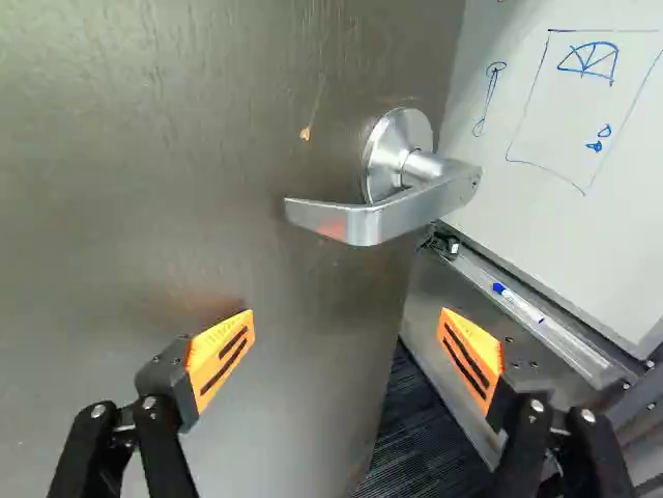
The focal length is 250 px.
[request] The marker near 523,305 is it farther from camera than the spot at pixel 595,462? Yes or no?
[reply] yes
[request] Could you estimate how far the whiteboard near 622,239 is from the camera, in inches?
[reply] I'd estimate 15.1in.
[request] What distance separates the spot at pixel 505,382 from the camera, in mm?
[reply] Depth: 111mm.
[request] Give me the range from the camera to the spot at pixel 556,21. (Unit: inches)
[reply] That's 15.8in.
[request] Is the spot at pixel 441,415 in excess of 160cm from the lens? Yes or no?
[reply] no
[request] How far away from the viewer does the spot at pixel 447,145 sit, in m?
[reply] 0.687m from the camera.
